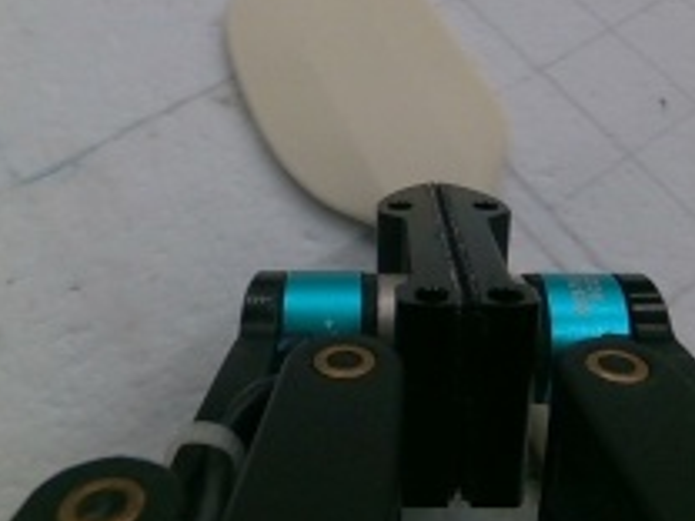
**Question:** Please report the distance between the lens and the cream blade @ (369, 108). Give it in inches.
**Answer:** Approximately 5.2 inches

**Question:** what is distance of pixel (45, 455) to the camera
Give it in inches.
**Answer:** Approximately 4.0 inches

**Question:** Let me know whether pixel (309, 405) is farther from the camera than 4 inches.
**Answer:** No

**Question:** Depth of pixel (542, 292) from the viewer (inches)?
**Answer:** Approximately 3.2 inches

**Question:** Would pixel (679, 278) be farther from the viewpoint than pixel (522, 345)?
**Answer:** Yes

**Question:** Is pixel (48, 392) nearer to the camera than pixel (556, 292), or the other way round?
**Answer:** Pixel (556, 292)

